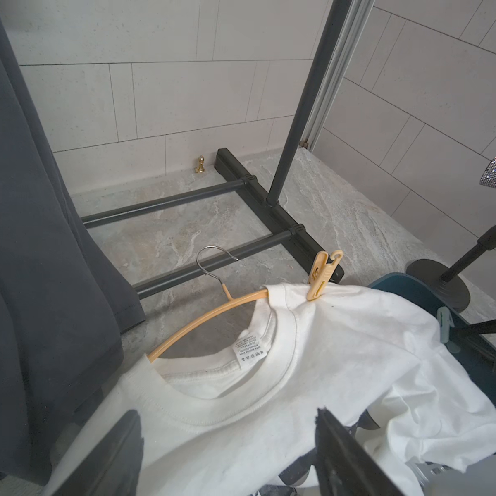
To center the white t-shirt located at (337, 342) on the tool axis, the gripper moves 4.4 inches right and 4.4 inches down.
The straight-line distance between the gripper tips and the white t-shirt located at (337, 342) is 8.8 inches.
